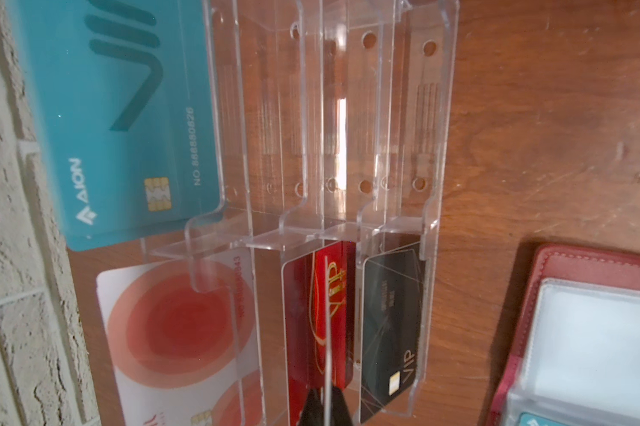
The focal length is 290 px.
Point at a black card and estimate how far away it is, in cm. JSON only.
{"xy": [394, 270], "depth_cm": 14.0}
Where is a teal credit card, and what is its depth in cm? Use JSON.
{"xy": [109, 28], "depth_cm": 8.4}
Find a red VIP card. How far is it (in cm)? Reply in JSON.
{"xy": [326, 268], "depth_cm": 13.2}
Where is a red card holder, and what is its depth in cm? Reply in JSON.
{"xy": [568, 263], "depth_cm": 13.8}
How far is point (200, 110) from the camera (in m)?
0.108
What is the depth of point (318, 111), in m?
0.170
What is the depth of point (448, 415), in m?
0.187
